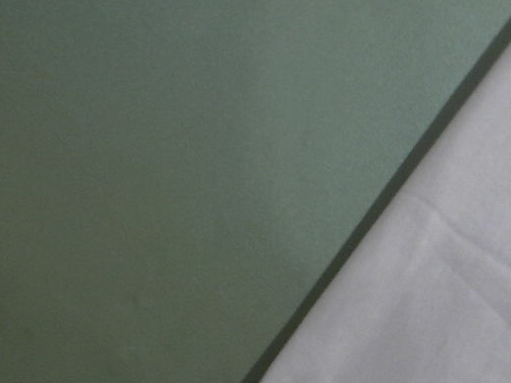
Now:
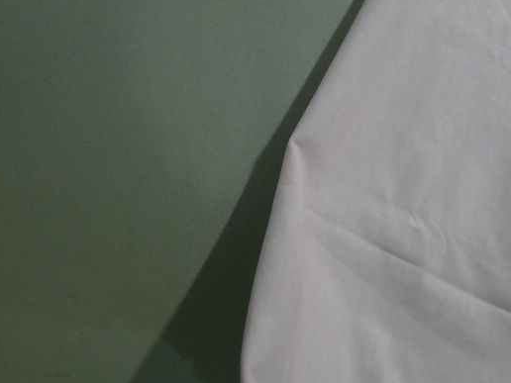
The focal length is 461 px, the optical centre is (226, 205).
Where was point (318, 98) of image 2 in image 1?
[485, 86]
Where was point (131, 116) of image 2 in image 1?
[241, 75]
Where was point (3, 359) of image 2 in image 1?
[34, 358]
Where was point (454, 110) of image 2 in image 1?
out of view
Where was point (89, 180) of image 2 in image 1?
[177, 148]
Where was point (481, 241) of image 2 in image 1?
out of view
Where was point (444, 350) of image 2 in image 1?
out of view
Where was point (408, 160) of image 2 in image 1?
out of view
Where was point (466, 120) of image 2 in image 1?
out of view
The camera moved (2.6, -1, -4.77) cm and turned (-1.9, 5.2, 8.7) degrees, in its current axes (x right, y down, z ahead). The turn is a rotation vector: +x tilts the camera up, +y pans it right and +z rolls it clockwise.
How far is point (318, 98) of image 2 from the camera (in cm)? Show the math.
In image 1: (485, 86)
Lens distortion: small
Without the rotation = (485, 86) rotated by (1.9, -5.2, -8.7) degrees = (414, 42)
Disparity in x = 414 − 318 = 96 px
Pixels from centre = 414 − 226 = 188 px
Depth = (focal length × move right − pixels from centre × move ahead) ÷ disparity = (461 × 2.6 − 188 × (-4.77)) ÷ 96 = (1198.6 − (-896.76)) ÷ 96 = 2095.36 ÷ 96 = 21.8 cm
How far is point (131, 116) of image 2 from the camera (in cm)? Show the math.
In image 1: (241, 75)
Lens distortion: small
Without the rotation = (241, 75) rotated by (1.9, -5.2, -8.7) degrees = (178, 60)
Disparity in y = 60 − 116 = -56 px
Pixels from centre = 60 − 205 = -145 px
Depth = (focal length × move down − pixels from centre × move ahead) ÷ disparity = (461 × (-1) − (-145) × (-4.77)) ÷ (-56) = (-461 − 691.65) ÷ (-56) = -1152.65 ÷ (-56) = 20.6 cm
